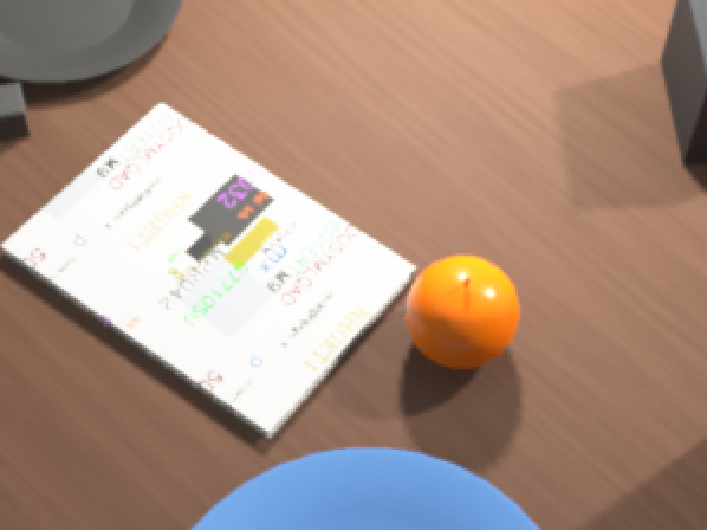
Please compute the straight-line distance between point <88, 483> and point <22, 304>. (Unit: inches) A rough figure will do. Just the number. 6
Please determine how far apart point <266, 384> and point <561, 117> are. (Unit: inches) A rough figure will do. Just the number. 12
Point <88, 483> nearer to the lens than point <561, 117>? Yes.
How far apart are point <682, 140> and point <646, 188> in real space, point to point? (Unit: inches) A rough figure will do. Just the number. 2
For this image, determine the depth of point <682, 140>. (Unit: inches) A rough figure will do. Just the number. 43
Is point <266, 384> nearer than 20 in to the camera or not? No.
